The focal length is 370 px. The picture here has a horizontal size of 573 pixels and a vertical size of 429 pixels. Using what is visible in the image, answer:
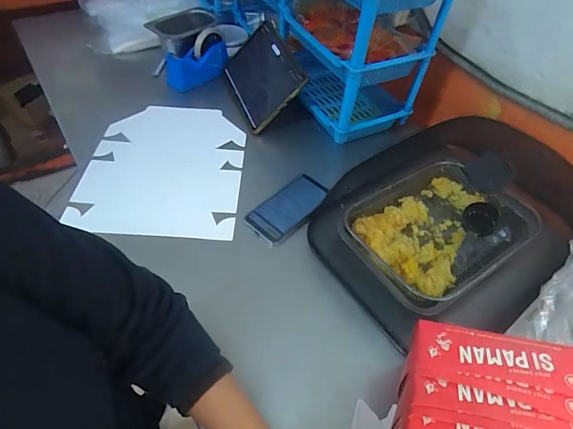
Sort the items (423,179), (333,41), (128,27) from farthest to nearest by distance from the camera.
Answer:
(128,27) → (333,41) → (423,179)

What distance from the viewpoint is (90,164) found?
2.353ft

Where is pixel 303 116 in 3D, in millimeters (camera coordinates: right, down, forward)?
(37, -217, 811)

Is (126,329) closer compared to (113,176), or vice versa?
(126,329)

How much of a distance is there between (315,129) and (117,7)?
75.1cm

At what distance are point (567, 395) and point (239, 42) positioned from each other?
0.977 metres

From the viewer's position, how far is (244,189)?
2.327 feet

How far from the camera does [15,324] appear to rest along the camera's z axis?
0.710 ft

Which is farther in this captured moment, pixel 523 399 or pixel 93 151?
pixel 93 151

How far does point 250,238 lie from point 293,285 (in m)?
0.108

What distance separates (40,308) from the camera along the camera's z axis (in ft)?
0.778

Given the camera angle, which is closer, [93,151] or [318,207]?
[318,207]

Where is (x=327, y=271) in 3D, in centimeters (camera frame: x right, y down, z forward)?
(6.8, 9.4, 61.3)

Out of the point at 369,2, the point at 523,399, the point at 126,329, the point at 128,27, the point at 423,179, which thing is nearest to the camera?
the point at 126,329

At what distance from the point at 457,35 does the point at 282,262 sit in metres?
0.582

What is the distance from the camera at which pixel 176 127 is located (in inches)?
31.59

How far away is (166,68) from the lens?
2.988 ft

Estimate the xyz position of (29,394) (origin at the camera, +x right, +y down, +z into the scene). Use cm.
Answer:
(-14.8, 10.3, 21.4)

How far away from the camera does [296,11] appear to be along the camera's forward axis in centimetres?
86.1

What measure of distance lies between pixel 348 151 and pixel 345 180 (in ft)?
0.756

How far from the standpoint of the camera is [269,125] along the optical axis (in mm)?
802

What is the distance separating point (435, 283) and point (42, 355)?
478 millimetres

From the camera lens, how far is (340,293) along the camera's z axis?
0.594 m
